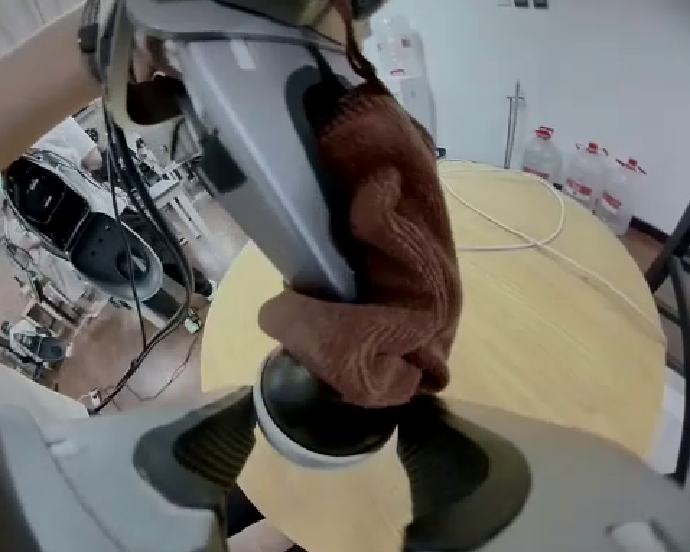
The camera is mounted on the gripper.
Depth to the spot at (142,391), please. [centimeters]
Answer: From the lens, the spot at (142,391) is about 98 centimeters away.
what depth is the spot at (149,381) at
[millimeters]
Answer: The spot at (149,381) is at a depth of 1027 millimeters.
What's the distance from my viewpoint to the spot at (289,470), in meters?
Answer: The spot at (289,470) is at a depth of 0.12 meters.
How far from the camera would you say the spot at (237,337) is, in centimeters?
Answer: The spot at (237,337) lies at roughly 22 centimeters from the camera.
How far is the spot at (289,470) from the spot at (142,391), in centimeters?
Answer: The real-world distance between the spot at (289,470) and the spot at (142,391) is approximately 167 centimeters.
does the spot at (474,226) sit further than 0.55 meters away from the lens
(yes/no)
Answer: No
